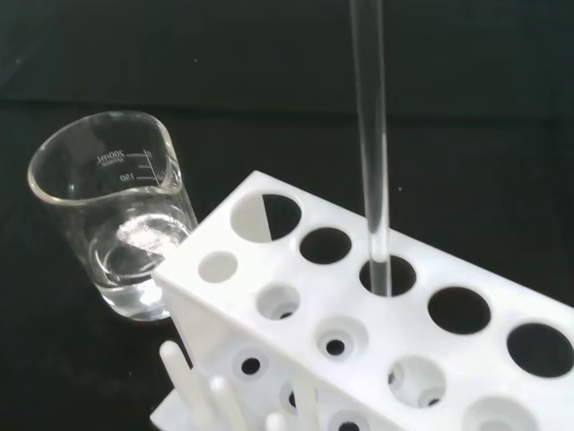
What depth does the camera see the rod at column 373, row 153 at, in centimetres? ~17 centimetres
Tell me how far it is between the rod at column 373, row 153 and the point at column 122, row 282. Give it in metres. ~0.17 metres
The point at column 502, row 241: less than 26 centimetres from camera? Nope
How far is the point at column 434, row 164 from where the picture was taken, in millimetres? ~375 millimetres
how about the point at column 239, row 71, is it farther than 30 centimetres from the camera Yep
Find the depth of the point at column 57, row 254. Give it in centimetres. ~35 centimetres
